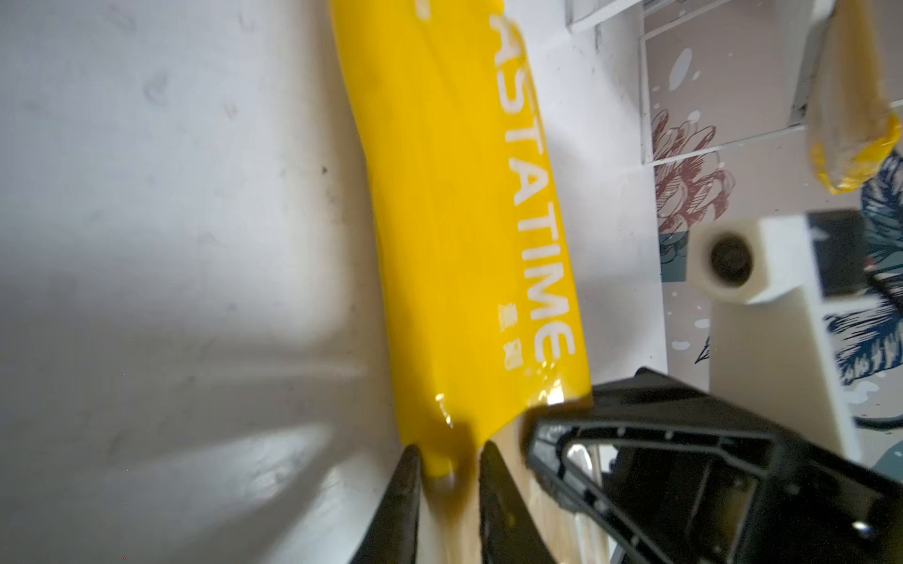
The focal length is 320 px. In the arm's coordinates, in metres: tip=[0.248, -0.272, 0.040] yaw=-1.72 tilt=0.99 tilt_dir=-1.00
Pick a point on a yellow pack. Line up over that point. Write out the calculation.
Yellow pack: at (487, 353)
Going straight down, the gripper lands at: (446, 458)
Error right in the image ≈ 0.014 m
Error up in the image ≈ 0.027 m
Image right, in the arm's axes = (cos(yaw), sin(yaw)) = (cos(-1.72), sin(-1.72)) = (-0.149, -0.989)
Image up, in the arm's axes = (-sin(yaw), cos(yaw)) = (0.989, -0.149)
Move = error right × image right + error up × image up = 0.014 × (-0.149, -0.989) + 0.027 × (0.989, -0.149) = (0.025, -0.018) m
New position = tip + move = (0.248, -0.272) + (0.025, -0.018) = (0.273, -0.290) m
Distance to move = √(0.025² + (-0.018)²) = 0.031 m
Lined up before moving (within 0.02 m)? 0.031 ≥ 0.02, so no
